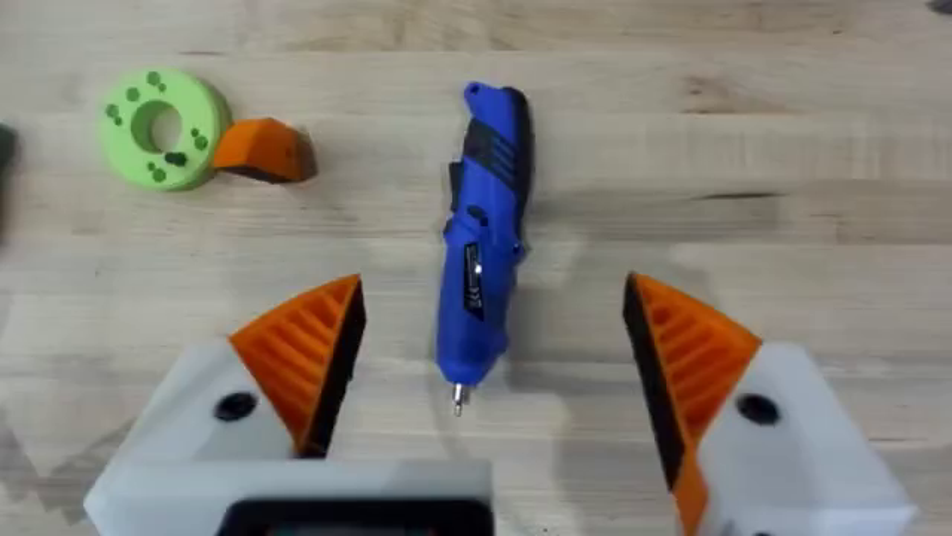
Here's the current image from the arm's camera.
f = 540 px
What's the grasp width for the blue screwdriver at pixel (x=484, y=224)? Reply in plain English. About 0.053 m, judging by the image.
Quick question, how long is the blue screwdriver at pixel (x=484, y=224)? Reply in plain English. That's around 0.222 m.
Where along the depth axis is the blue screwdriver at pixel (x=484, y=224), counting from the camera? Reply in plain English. The blue screwdriver at pixel (x=484, y=224) sits about 0.356 m away.
